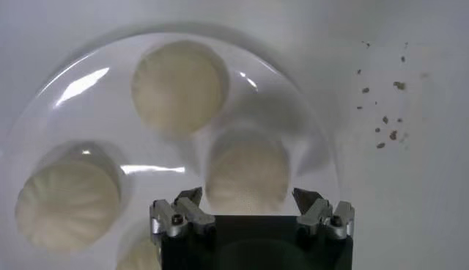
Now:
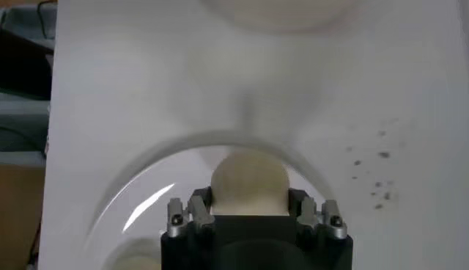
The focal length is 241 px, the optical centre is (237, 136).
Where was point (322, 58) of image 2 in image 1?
out of view
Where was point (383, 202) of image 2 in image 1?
[390, 139]
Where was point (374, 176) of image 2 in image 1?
[383, 109]
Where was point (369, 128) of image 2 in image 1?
[389, 49]
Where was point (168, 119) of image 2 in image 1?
[135, 3]
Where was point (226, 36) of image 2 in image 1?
out of view
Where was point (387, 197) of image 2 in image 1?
[394, 135]
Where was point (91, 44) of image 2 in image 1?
out of view
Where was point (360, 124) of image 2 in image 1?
[379, 42]
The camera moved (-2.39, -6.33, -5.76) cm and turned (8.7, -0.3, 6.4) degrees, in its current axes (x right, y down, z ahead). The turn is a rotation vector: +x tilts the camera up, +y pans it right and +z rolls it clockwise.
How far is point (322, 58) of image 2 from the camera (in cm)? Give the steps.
In image 1: out of view, so can't triangulate
Estimated depth ≈ 34.4 cm
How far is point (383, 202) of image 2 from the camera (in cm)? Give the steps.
In image 1: (390, 139)
Lens distortion: small
Corrected for the turn = (390, 139) rotated by (-8.7, 0.3, -6.4) degrees = (394, 158)
Shift in y = 158 − 202 = -44 px
Pixels from centre = 158 − 136 = 22 px
Depth = (focal length × move down − pixels from centre × move ahead) ÷ shift = (241 × (-6.33) − 22 × (-5.76)) ÷ (-44) = (-1525.53 − (-126.72)) ÷ (-44) = -1398.81 ÷ (-44) = 31.8 cm
